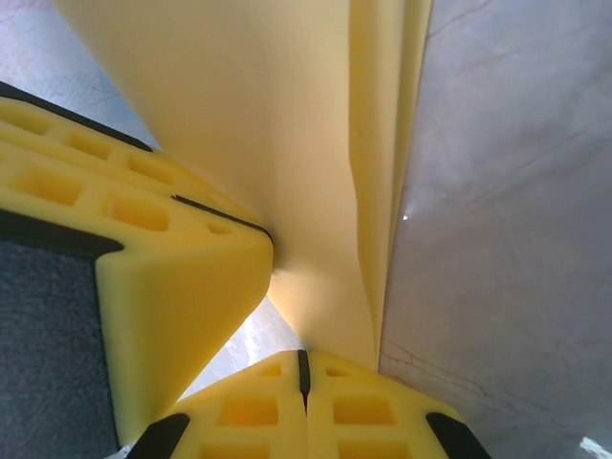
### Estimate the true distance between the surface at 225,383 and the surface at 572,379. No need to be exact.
2 inches

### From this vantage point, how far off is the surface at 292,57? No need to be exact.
2 inches

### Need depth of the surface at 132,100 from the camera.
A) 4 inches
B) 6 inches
A) 4 inches

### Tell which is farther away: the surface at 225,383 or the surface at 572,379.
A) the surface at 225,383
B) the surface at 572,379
A) the surface at 225,383

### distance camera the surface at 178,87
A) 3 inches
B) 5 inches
A) 3 inches

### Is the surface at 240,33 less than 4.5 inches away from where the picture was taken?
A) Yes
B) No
A) Yes

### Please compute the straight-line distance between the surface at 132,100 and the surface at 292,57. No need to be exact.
2 inches

